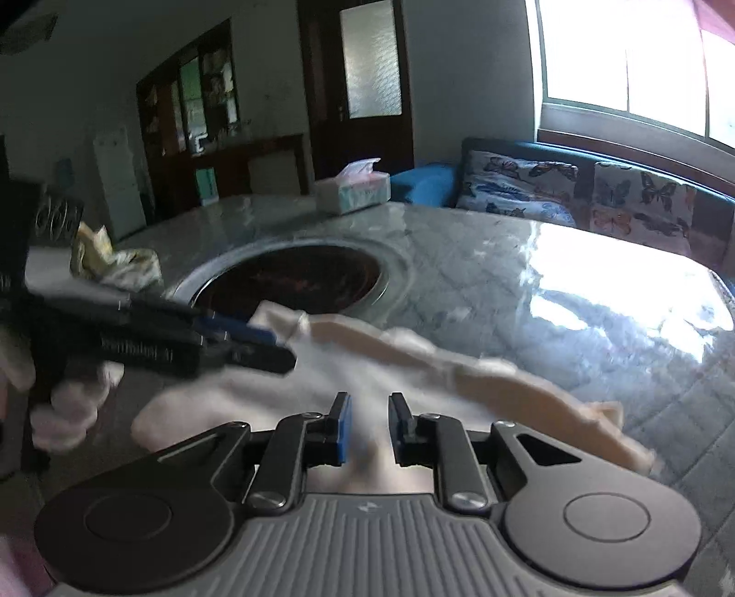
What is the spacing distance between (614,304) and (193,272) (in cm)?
54.1

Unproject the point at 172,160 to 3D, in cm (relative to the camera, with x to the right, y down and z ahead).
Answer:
(-250.8, -203.8, 350.2)

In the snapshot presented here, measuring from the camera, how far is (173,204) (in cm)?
369.4

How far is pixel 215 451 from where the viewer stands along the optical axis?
2.88 inches

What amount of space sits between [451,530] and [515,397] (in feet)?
0.499

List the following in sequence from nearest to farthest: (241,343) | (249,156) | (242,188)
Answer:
1. (241,343)
2. (249,156)
3. (242,188)

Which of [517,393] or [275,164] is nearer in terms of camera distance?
[517,393]

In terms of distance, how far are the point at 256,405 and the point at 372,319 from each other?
0.141 m

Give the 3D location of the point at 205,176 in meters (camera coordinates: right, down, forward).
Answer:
(-2.043, -1.791, 3.658)

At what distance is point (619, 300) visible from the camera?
0.300 meters

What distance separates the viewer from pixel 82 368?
13.6 centimetres

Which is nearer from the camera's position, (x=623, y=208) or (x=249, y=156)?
(x=623, y=208)

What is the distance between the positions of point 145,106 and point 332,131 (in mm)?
3113

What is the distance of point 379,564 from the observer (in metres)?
0.039

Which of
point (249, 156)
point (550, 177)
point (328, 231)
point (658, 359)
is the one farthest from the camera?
point (249, 156)

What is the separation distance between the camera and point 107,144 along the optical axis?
9.059ft

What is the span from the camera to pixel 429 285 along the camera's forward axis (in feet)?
1.152

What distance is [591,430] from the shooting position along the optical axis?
0.484 feet

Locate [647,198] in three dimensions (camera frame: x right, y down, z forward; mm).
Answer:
(1367, -593, 1172)

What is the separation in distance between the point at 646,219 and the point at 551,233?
1333 millimetres

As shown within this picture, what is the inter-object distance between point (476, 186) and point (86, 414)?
1753 millimetres

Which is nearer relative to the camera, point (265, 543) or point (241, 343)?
point (265, 543)

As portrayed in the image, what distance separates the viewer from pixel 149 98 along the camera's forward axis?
307.1 centimetres
